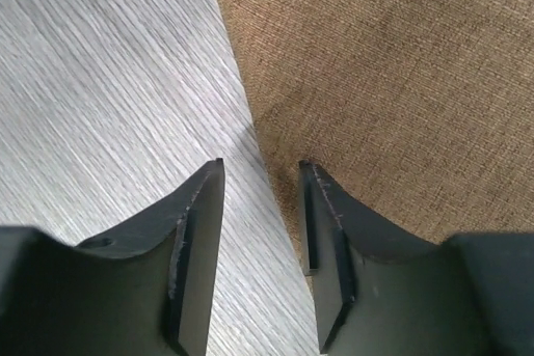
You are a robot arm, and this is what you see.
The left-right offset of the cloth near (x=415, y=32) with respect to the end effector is 0.053 metres to the right.
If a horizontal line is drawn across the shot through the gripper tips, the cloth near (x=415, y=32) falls above it.
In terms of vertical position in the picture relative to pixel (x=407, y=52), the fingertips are further down.
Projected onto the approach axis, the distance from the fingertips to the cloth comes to 0.033 metres.
